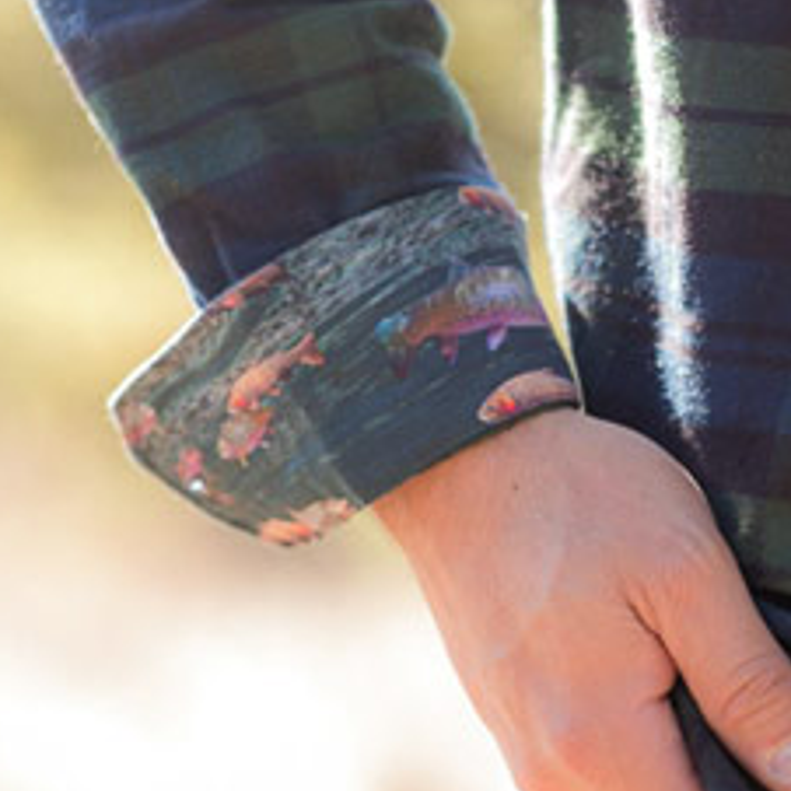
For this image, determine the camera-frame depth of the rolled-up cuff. 83.1cm.
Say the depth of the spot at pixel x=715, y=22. 79.8cm.
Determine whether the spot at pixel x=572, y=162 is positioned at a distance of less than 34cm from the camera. No.
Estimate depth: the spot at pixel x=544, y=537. 80.3cm.
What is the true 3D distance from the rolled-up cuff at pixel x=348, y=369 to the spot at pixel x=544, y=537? 6.8cm.
